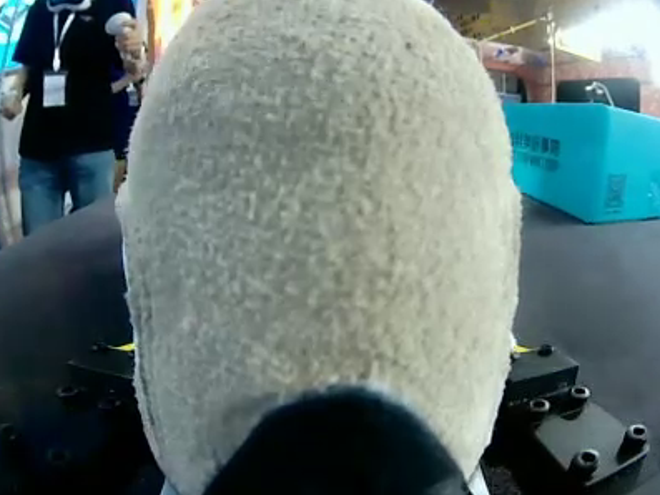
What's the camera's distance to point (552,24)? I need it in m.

4.069m

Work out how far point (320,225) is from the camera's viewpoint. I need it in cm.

4.3cm

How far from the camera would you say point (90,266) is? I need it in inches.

9.3in

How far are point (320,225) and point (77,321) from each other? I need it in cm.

19.8cm

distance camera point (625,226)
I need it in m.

0.316m

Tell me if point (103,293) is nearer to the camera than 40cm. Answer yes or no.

yes

